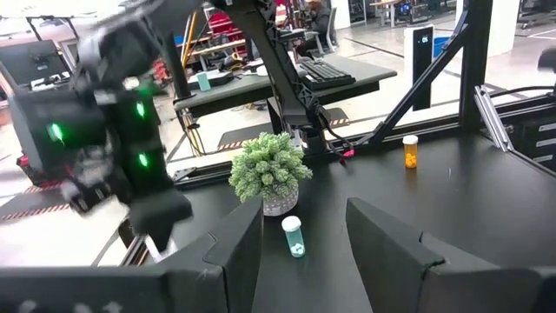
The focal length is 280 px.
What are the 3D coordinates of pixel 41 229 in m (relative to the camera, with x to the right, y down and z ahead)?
(-2.032, 0.603, 2.361)

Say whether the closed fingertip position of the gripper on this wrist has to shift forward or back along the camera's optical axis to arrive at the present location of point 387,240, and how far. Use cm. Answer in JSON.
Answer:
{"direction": "back", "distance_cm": 3.7}

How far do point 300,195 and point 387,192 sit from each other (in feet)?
0.581

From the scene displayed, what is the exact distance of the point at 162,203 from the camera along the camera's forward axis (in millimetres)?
326

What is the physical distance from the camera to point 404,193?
1.763 ft

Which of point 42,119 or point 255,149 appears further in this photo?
point 255,149

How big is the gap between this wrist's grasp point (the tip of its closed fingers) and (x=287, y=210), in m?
0.459

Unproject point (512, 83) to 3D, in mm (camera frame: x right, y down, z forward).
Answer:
(2349, -766, 2811)

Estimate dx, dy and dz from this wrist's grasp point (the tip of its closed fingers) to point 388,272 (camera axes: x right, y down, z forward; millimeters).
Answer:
(18, 11, -37)

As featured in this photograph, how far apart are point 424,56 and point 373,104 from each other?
1.390 meters

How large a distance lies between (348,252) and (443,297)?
1.379 feet

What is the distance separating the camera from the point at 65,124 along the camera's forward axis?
10.43 inches

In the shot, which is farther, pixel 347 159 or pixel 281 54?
pixel 347 159

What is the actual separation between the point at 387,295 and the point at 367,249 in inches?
0.57

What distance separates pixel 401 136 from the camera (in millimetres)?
704

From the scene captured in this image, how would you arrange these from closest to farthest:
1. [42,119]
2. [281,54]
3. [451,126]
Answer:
[42,119]
[281,54]
[451,126]

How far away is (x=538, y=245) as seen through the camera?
38.4 centimetres

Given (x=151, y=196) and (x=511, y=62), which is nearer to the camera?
(x=151, y=196)

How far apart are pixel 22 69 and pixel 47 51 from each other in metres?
0.356

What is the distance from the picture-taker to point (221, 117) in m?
3.653

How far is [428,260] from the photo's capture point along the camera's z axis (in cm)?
6.0

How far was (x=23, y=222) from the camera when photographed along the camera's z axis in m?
2.558

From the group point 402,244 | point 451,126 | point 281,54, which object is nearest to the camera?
point 402,244

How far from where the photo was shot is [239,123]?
3.330 metres

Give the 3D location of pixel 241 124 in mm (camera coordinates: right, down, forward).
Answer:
(-457, -394, 3260)

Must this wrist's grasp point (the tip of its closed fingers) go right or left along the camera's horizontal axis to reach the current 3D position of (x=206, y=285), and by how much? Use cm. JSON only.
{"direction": "left", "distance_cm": 2.3}

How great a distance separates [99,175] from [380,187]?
481 millimetres
